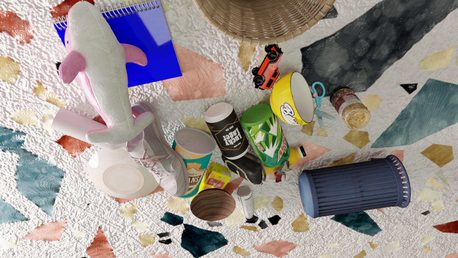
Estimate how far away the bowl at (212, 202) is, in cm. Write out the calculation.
Edge pixels: (190, 204), (235, 204)
True size ≈ 12.1 cm
Apparent size = 235 - 190 = 45 px
Focal length ≈ 330 px
Distance from the camera = focal length · true size / apparent size = 330 · 12.1 / 45 = 88.7 cm
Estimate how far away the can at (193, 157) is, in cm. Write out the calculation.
Edge pixels: (205, 132), (180, 196)
True size ≈ 16.9 cm
Apparent size = √((205 - 180)² + (196 - 132)²) = 69 px
Distance from the camera = focal length · true size / apparent size = 330 · 16.9 / 69 = 80.8 cm
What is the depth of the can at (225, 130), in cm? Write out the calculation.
Edge pixels: (214, 104), (241, 157)
True size ≈ 14.0 cm
Apparent size = √((241 - 214)² + (157 - 104)²) = 59 px
Distance from the camera = focal length · true size / apparent size = 330 · 14.0 / 59 = 78.3 cm
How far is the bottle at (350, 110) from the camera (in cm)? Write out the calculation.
Edge pixels: (336, 87), (363, 127)
True size ≈ 10.8 cm
Apparent size = √((363 - 336)² + (127 - 87)²) = 48 px
Distance from the camera = focal length · true size / apparent size = 330 · 10.8 / 48 = 74.3 cm
